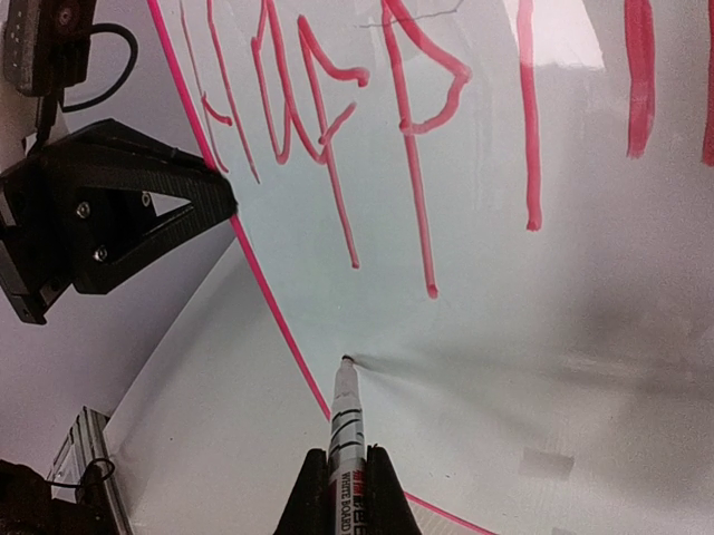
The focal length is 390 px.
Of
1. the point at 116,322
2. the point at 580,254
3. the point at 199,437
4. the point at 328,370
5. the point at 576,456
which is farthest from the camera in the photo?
the point at 116,322

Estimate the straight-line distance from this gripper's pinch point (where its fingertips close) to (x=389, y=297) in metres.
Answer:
0.05

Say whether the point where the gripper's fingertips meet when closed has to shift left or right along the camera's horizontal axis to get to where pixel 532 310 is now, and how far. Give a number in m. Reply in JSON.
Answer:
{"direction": "right", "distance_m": 0.038}

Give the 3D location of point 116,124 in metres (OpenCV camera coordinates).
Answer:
(-0.108, -0.067, 0.148)

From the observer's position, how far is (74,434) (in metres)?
0.45

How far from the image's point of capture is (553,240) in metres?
0.07

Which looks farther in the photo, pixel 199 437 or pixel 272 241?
pixel 199 437

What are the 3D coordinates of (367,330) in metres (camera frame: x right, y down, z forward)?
(0.006, 0.021, 0.127)

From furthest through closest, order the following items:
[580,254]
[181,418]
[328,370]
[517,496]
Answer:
[181,418] > [328,370] > [517,496] > [580,254]

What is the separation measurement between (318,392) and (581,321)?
0.15 metres

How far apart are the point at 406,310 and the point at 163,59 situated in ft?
1.51

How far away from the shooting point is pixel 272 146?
0.11 metres

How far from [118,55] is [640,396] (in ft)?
1.74

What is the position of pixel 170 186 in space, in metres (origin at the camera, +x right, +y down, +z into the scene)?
(-0.067, -0.030, 0.131)

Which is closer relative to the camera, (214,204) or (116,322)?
(214,204)

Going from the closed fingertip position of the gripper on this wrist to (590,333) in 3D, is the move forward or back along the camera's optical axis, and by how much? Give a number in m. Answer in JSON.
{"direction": "back", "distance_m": 0.023}

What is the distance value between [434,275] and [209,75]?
94 millimetres

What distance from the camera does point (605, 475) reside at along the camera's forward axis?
0.09 meters

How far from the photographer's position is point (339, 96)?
0.270ft

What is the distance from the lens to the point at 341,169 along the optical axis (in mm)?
95

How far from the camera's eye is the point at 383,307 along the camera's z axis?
0.376ft

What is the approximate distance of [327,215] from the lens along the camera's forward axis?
0.11 metres

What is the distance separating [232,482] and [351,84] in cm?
33.2

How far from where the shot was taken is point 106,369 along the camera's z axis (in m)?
0.46

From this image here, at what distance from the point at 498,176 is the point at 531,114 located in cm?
1.4

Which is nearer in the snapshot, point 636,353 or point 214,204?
point 636,353

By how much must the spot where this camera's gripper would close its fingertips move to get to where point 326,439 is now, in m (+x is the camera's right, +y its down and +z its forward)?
(-0.020, 0.080, 0.180)
